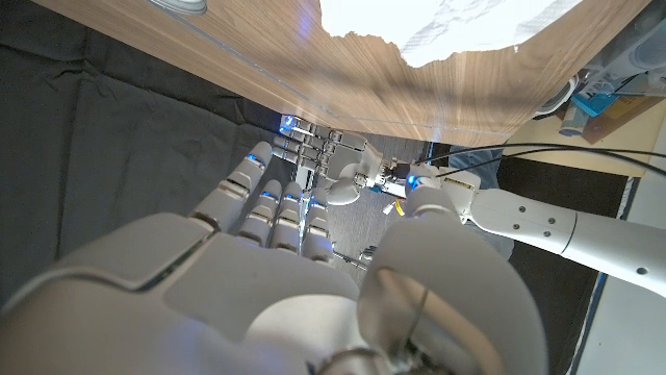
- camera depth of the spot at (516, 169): 58 inches
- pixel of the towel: (457, 25)
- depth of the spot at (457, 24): 8 inches
